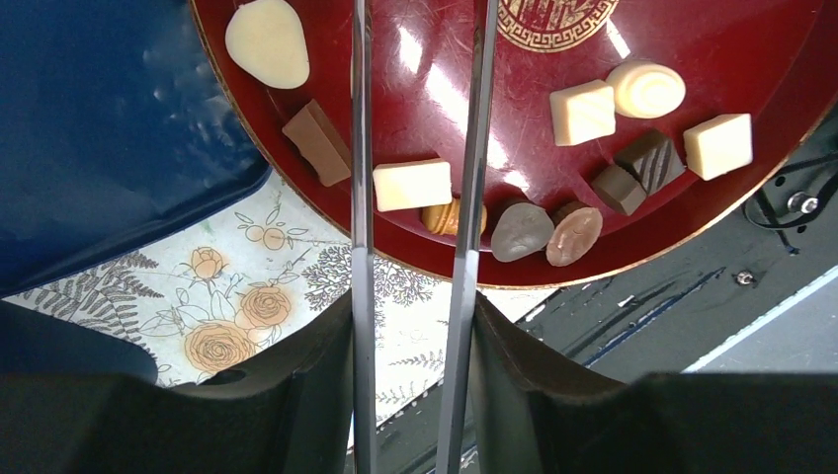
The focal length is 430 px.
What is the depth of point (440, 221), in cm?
21.4
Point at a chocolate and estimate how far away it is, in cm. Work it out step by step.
Location: (309, 130)
Opposite edges: (297, 114), (346, 178)
Size in the image = √((346 − 297)² + (178 − 114)²) = 81 px
Physical size ≈ 3.4 cm
Depth = focal length × physical size / size in the image = 430 × 3.4 / 81 = 18.0 cm
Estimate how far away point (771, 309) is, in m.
0.287
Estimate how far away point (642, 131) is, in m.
0.222
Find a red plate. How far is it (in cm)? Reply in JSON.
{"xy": [749, 48], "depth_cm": 21.3}
